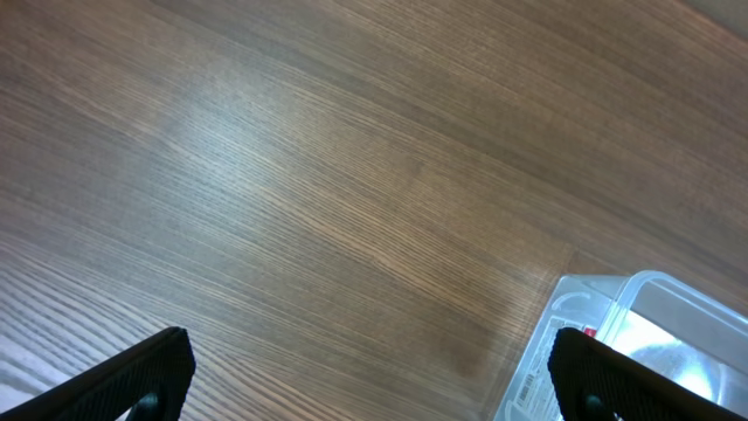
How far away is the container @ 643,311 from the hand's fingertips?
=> The gap is 368 mm.
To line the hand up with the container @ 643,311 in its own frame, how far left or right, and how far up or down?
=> It's 253 mm right and 168 mm down.
